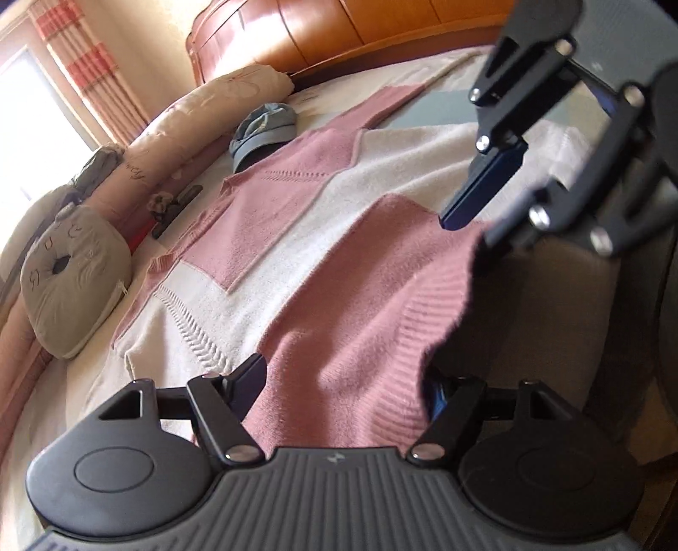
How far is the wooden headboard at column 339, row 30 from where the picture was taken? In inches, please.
Approximately 28.2 inches.

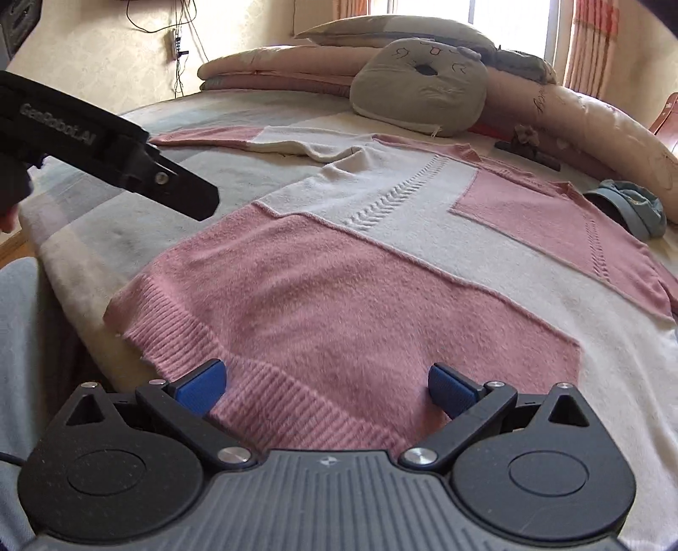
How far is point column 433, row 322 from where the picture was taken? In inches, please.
Approximately 7.1 inches.

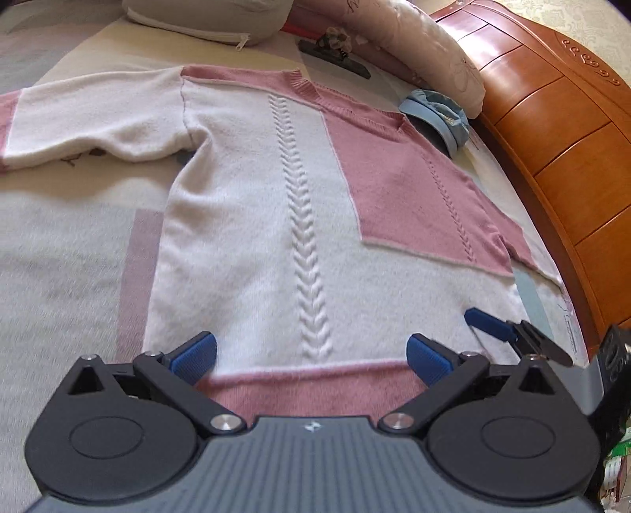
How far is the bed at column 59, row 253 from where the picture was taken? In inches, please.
Approximately 4.9 inches.

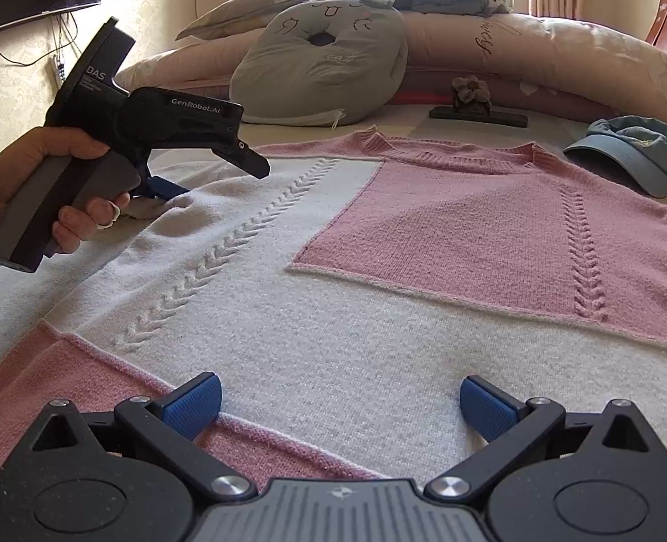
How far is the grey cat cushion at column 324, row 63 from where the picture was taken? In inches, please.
Approximately 21.2 inches.

